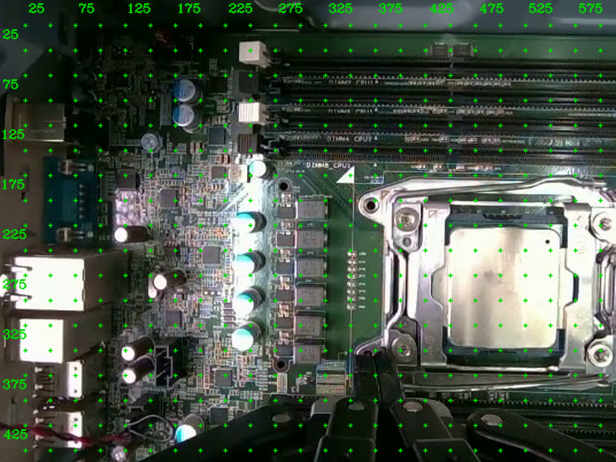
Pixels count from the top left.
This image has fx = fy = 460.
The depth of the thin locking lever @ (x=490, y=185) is 162 mm.
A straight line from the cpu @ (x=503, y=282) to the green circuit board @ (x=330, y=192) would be 69 mm long.
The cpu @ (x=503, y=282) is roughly 39 mm across.
